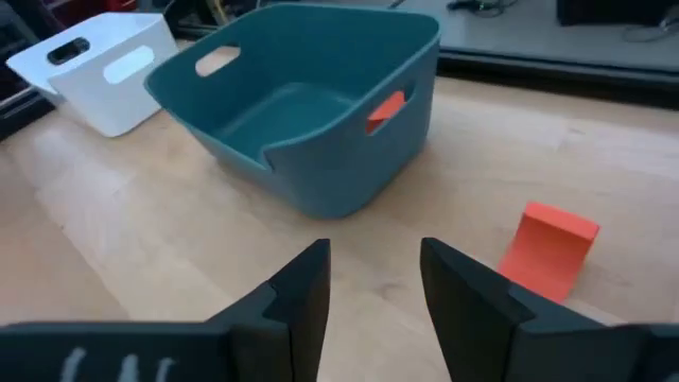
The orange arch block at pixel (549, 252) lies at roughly 6.1 in from the camera.
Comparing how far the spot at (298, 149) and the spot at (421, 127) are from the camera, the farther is the spot at (421, 127).
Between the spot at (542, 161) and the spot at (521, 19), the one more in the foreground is the spot at (542, 161).
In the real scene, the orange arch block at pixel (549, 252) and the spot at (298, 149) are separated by 4.8 in, point to point.
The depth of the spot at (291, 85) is 13.6 in.
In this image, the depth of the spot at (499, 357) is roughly 2.4 in.
